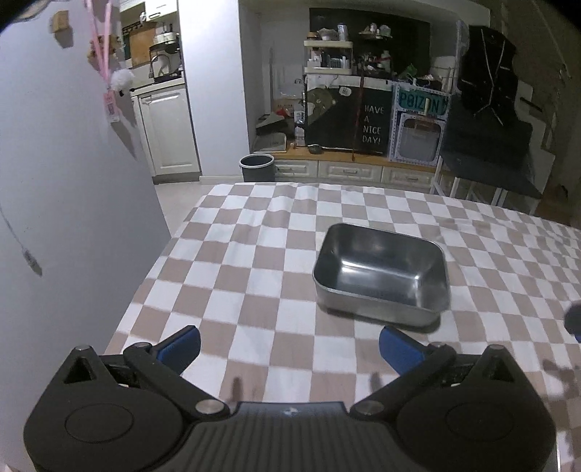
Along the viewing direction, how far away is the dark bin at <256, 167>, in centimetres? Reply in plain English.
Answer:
Its depth is about 167.7 cm.
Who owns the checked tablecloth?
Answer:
Can't tell from the photo
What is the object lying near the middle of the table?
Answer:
A dark grey open container
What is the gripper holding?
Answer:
Nothing
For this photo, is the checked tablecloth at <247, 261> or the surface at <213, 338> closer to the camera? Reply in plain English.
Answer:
The surface at <213, 338> is closer.
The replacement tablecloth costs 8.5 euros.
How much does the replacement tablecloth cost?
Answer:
The replacement tablecloth costs 8.5 euros.
